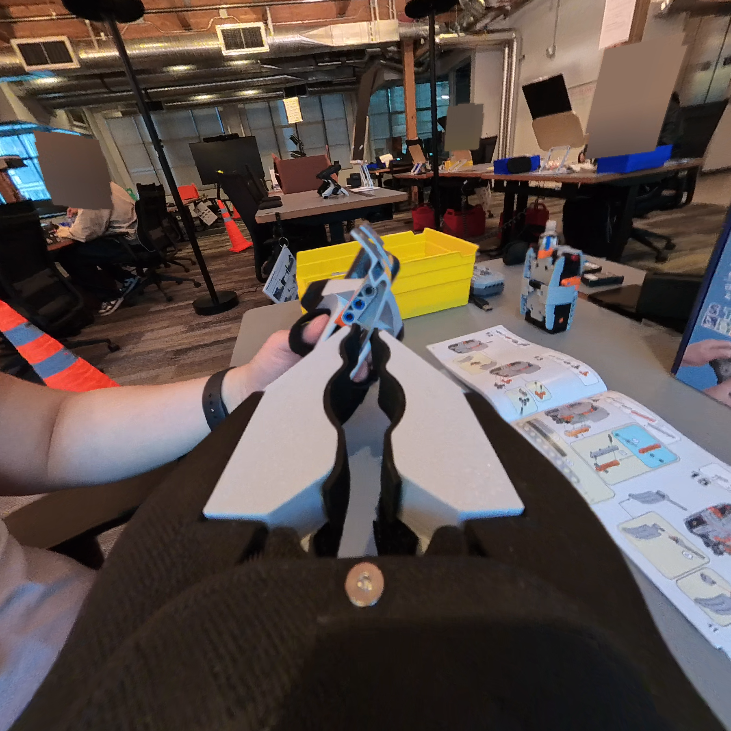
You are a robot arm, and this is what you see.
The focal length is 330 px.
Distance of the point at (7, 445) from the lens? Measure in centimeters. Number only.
30.2
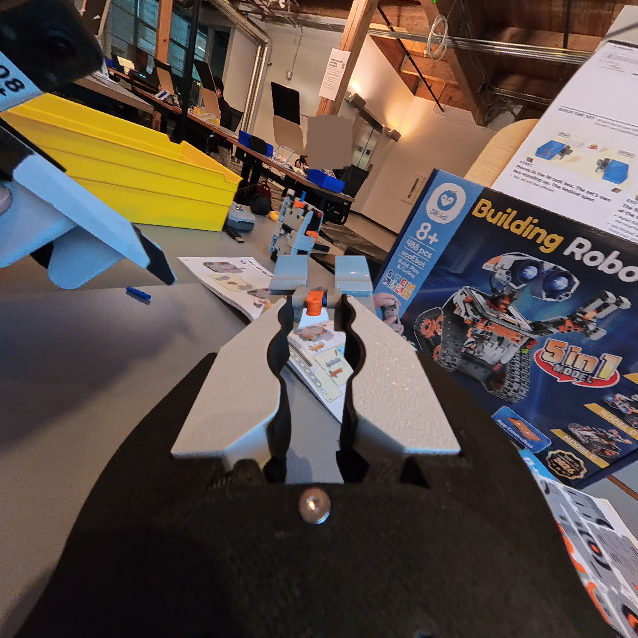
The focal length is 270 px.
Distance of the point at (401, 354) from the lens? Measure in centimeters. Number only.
9.2
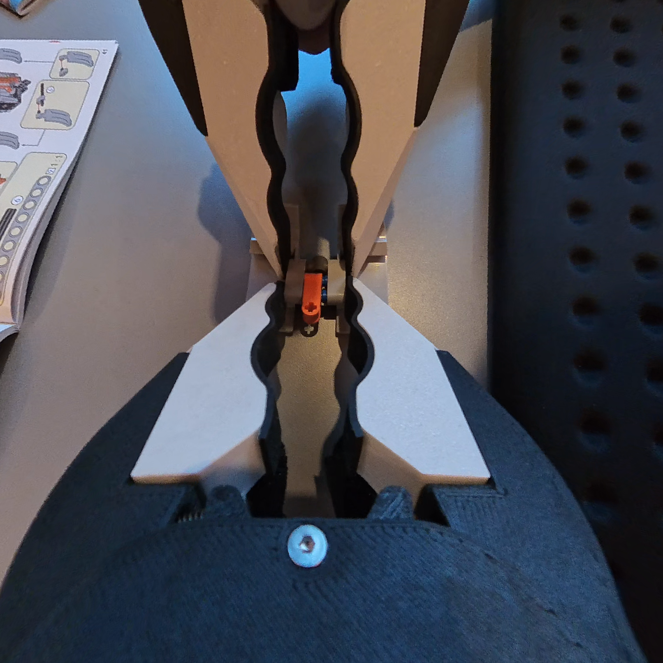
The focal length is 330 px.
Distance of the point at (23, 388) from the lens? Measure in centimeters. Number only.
14.8
